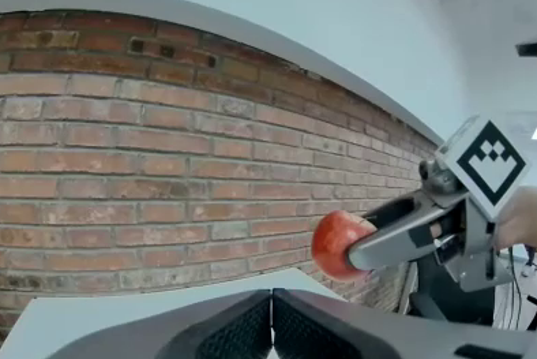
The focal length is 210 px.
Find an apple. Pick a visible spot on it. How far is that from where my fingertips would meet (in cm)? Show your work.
Where the fingertips would meet: pixel (285, 290), depth: about 11.0 cm
Apple: pixel (338, 230), depth: about 19.4 cm
Forward = object depth - fingertip depth = 19.4 - 11.0 = 8.4 cm
Right of the fingertips: about 5.8 cm
Down from the fingertips: about -2.0 cm
Distance = sqrt(forward^2 + right^2 + down^2) = sqrt(8.4^2 + 5.8^2 + (-2.0)^2) = 10.4 cm
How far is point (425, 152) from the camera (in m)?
1.32
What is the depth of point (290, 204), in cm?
68.0
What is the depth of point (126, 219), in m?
0.43
